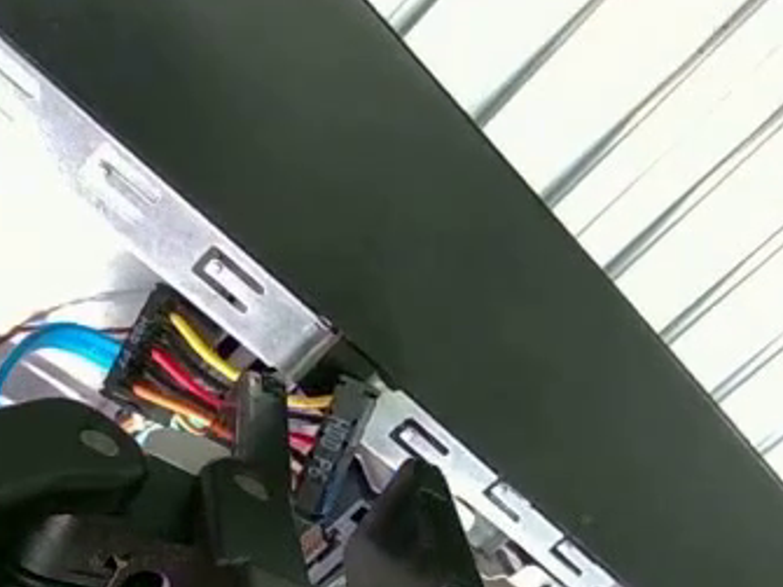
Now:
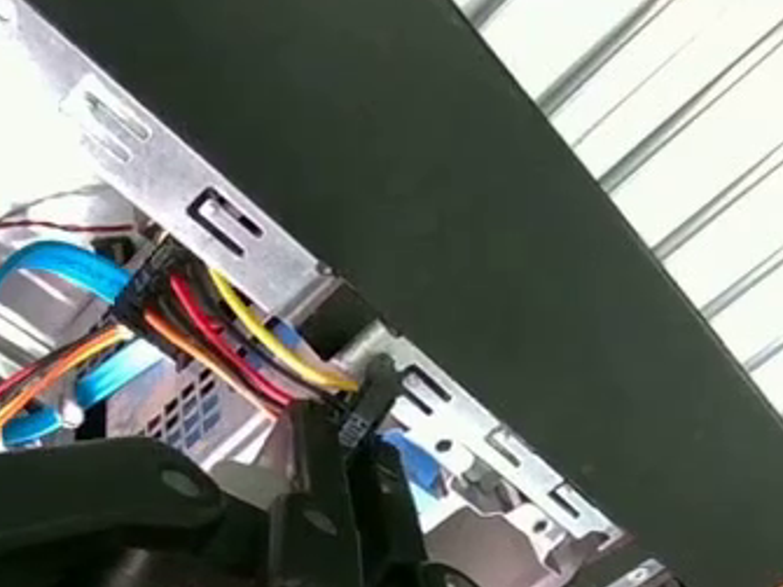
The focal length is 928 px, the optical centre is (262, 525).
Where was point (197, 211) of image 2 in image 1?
[202, 269]
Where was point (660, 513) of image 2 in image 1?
[665, 563]
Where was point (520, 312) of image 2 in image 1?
[511, 363]
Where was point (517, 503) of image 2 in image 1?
[519, 566]
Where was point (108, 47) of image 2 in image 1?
[121, 116]
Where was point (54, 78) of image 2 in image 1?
[72, 148]
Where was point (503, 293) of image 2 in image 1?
[494, 345]
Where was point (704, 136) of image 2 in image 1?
[690, 237]
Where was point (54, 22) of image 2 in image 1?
[71, 95]
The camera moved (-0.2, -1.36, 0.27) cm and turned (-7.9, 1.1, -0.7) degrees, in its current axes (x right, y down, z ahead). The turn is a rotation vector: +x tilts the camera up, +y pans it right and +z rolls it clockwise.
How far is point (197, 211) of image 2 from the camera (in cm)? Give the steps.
Match in image 1: (202, 269)
Lens distortion: small
Without the rotation = (202, 269) rotated by (7.9, -1.1, 0.7) degrees = (185, 124)
Disparity in y = 124 − 211 = -87 px
Pixels from centre = 124 − 525 = -401 px
Depth = (focal length × move down − pixels from centre × move ahead) / disparity = (928 × (-1.36) − (-401) × 0.27) / (-87) = (-1262.08 − (-108.27)) / (-87) = -1153.81 / (-87) = 13.3 cm
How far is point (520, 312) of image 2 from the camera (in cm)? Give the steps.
Match in image 1: (511, 363)
Lens distortion: small
Without the rotation = (511, 363) rotated by (7.9, -1.1, 0.7) degrees = (503, 231)
Disparity in y = 231 − 312 = -81 px
Pixels from centre = 231 − 525 = -294 px
Depth = (focal length × move down − pixels from centre × move ahead) / disparity = (928 × (-1.36) − (-294) × 0.27) / (-81) = (-1262.08 − (-79.38)) / (-81) = -1182.7 / (-81) = 14.6 cm
